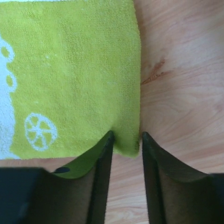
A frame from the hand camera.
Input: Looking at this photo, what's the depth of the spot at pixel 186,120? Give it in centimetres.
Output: The camera is 13.6 cm from the spot at pixel 186,120.
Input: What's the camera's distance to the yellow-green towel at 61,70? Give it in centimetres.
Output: It's about 13.9 cm away.
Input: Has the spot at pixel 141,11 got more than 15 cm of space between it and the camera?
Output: No
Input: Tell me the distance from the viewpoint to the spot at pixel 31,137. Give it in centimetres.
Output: Estimated at 16.7 cm.
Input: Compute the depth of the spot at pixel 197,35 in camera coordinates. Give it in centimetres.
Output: About 11.3 cm from the camera.
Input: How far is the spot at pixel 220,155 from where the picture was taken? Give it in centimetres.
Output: About 13.9 cm from the camera.
